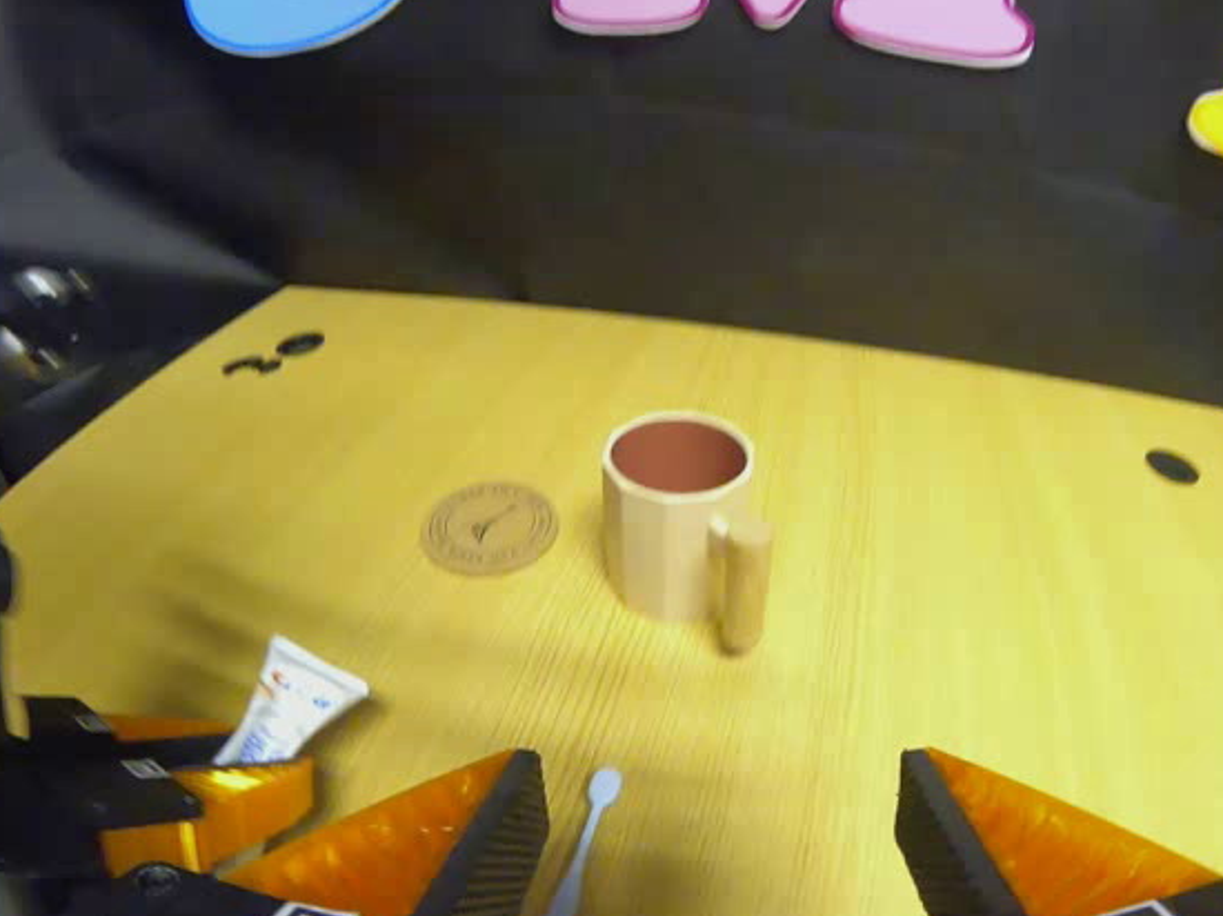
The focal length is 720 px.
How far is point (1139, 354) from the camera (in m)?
0.587
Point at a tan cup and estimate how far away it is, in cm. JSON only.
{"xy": [672, 459], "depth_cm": 40.6}
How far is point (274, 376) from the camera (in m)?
0.602
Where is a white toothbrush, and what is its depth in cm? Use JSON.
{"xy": [601, 785], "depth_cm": 29.3}
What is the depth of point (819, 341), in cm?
66.5
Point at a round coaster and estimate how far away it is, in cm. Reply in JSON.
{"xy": [494, 525], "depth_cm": 44.5}
